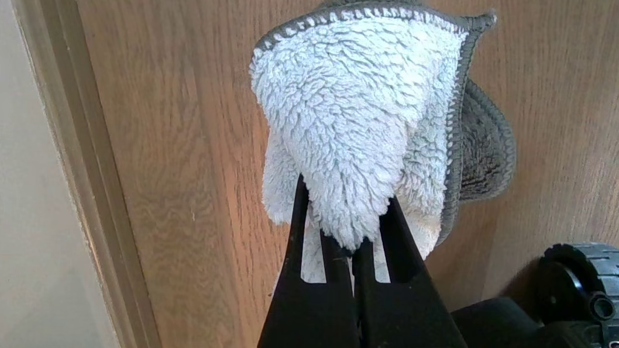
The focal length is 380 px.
Operator: What distance is there between pixel (75,323) and the skirting at (81,163), in metres?
Robot: approx 0.184 m
Operator: What's the camera's distance to the skirting at (81,163), in metres?
Robot: About 0.413 m.
Operator: So how far away from us is pixel (171,125) in this picture, in metres?
Robot: About 0.461 m from the camera.
Operator: Estimate the distance between the camera and pixel (560,258). Answer in metres.
Robot: Roughly 0.481 m.
Operator: Can you tell if pixel (75,323) is more than 0.3 m away from the camera? (yes/no)
Robot: Yes.
Operator: distance from camera to pixel (203,133), in metres?
Robot: 0.465 m from the camera.
Operator: please estimate depth for pixel (608,14)
Answer in metres.
Robot: Depth: 0.412 m.
